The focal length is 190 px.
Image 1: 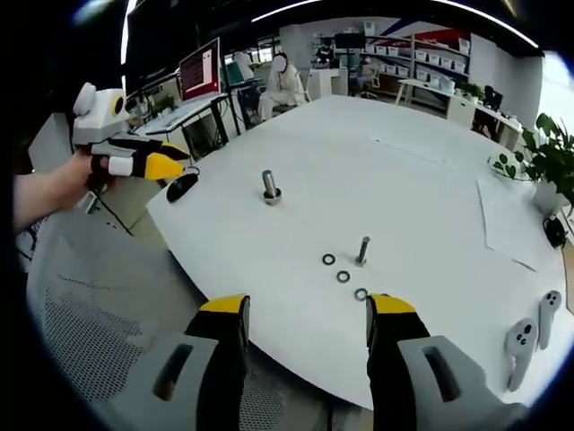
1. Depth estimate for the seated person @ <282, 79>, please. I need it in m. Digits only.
2.018
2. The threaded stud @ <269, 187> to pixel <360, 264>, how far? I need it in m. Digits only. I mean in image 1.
0.210
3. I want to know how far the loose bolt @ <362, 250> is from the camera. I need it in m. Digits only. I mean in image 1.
0.235
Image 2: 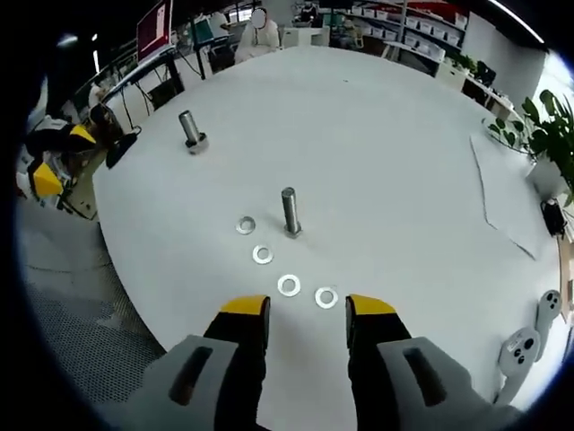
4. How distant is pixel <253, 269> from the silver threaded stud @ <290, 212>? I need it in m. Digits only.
0.063
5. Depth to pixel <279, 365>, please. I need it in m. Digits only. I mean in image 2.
0.115
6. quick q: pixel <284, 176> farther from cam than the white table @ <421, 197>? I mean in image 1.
Yes.
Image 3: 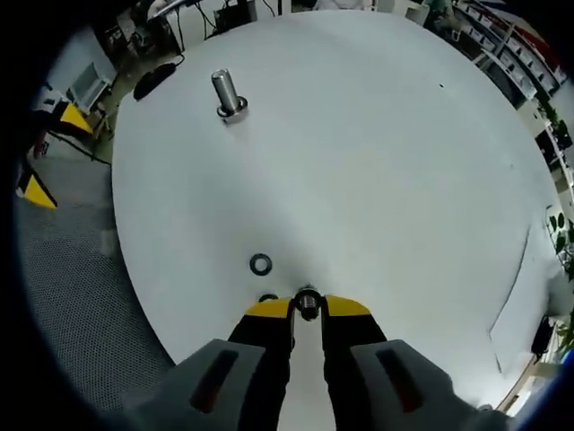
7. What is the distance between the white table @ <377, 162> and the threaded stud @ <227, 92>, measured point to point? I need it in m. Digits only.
0.171
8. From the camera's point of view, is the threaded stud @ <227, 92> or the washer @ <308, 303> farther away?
threaded stud
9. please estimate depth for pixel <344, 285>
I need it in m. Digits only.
0.148
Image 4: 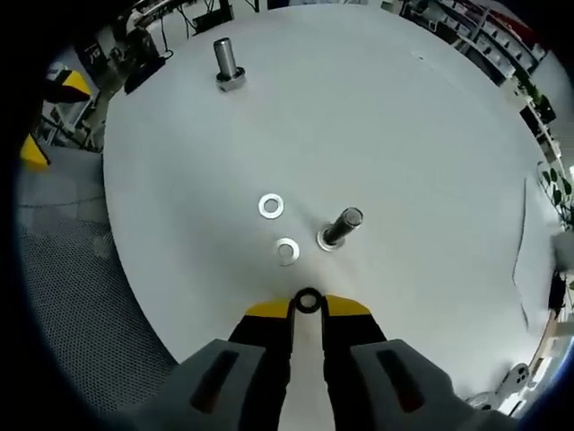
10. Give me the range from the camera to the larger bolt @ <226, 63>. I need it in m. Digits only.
0.148
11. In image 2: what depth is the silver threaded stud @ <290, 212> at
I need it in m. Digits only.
0.143
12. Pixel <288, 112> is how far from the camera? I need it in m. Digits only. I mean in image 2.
0.291
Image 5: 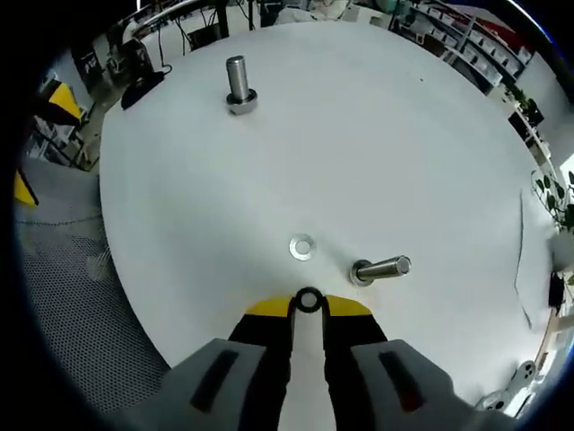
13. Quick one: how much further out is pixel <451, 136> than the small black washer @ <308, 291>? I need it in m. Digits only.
0.082
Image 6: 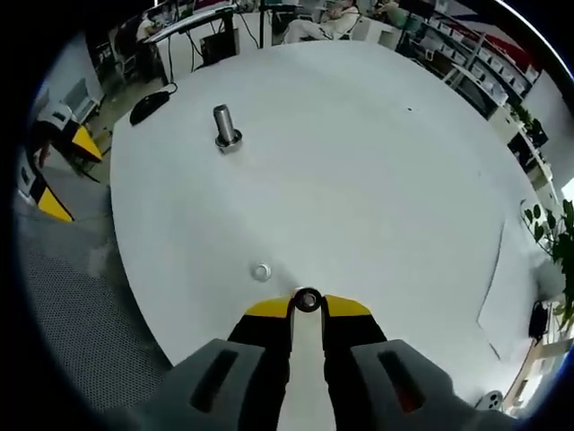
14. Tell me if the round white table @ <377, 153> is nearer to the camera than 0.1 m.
No.
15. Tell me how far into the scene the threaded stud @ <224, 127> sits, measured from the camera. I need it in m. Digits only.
0.201
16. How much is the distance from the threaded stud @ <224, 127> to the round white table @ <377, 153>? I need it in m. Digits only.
0.213
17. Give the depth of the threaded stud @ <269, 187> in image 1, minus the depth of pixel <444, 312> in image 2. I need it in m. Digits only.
0.224
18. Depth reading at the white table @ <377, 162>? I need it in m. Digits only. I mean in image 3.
0.179
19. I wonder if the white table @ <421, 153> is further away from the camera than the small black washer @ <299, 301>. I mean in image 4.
Yes.
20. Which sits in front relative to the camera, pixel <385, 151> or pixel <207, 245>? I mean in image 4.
pixel <207, 245>
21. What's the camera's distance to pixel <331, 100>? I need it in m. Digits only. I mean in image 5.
0.203
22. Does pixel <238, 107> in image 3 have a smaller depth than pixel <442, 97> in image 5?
Yes.
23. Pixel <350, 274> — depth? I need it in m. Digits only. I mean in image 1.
0.252
